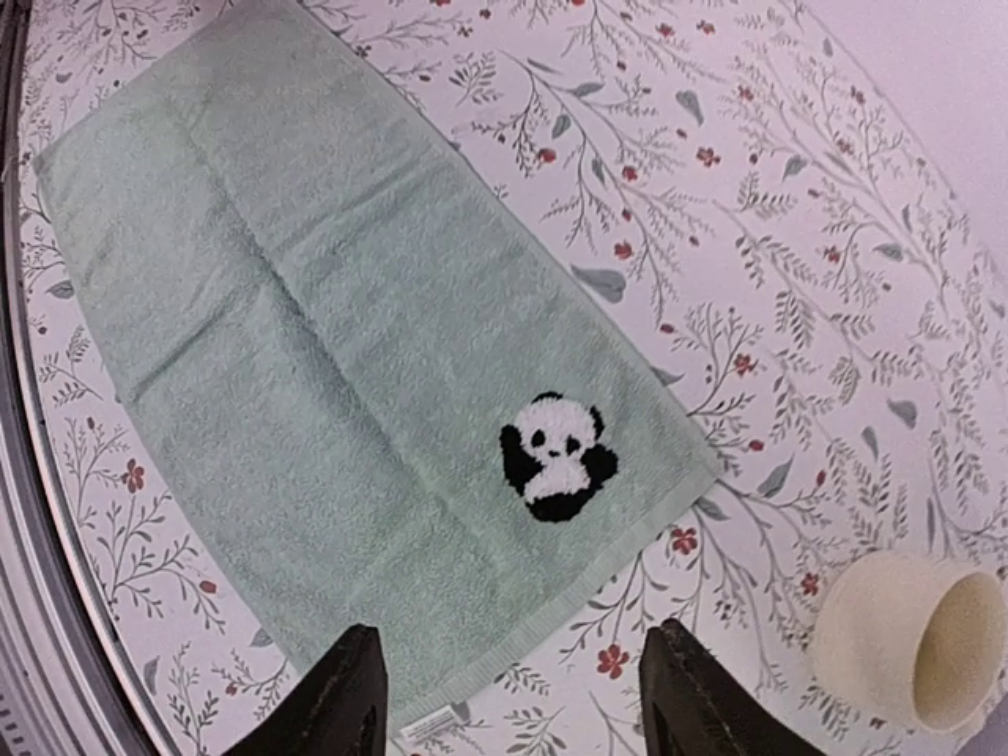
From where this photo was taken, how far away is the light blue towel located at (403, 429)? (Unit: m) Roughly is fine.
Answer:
0.27 metres
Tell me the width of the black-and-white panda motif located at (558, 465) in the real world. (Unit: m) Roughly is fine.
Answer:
0.06 metres
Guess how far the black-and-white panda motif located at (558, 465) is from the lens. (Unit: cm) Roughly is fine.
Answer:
27 centimetres
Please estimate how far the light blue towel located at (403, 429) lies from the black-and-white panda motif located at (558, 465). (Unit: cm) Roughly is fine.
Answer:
8 centimetres
